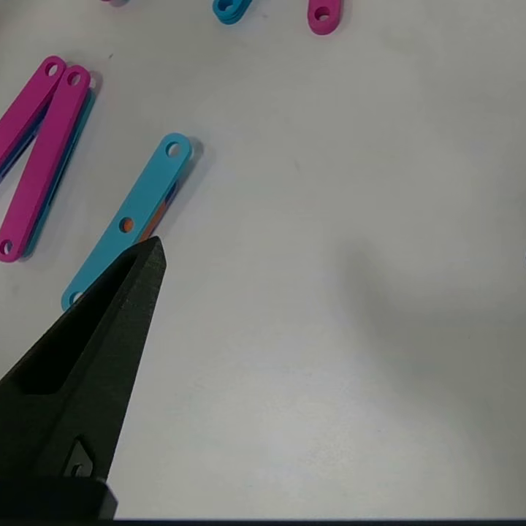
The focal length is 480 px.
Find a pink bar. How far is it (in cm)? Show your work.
Position in the image: (58, 126)
Opposite edges: (4, 262), (81, 67)
Apparent span = √((81 − 4)² + (262 − 67)²) = 210 px
Real span ≈ 12.9 cm
Distance = focal length × real span ÷ apparent span = 480 × 12.9 ÷ 210 = 29.5 cm
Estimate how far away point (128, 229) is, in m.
0.271
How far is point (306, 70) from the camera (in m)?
0.269
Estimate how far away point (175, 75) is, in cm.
29.1
